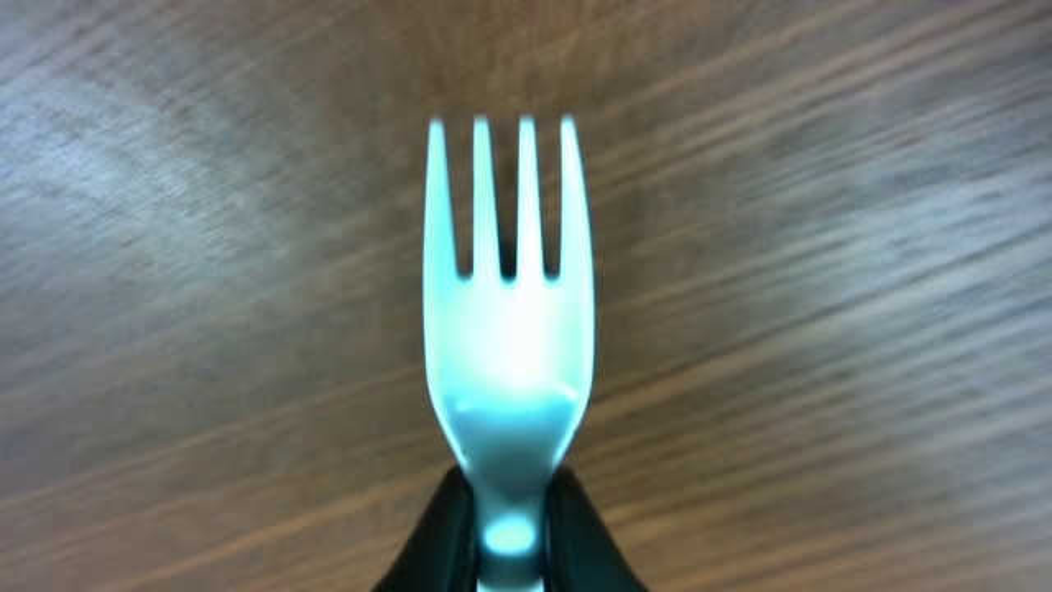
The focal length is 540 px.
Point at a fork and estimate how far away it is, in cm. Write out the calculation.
Pixel: (510, 326)
Endpoints: (425, 354), (591, 351)
Apparent size = √((591 - 425)² + (354 - 351)²) = 166 px
Real size ≈ 2.7 cm
Depth = focal length × real size / apparent size = 540 × 2.7 / 166 = 8.8 cm
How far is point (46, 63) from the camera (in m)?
0.076
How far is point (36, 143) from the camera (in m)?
0.081
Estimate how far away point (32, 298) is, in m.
0.092
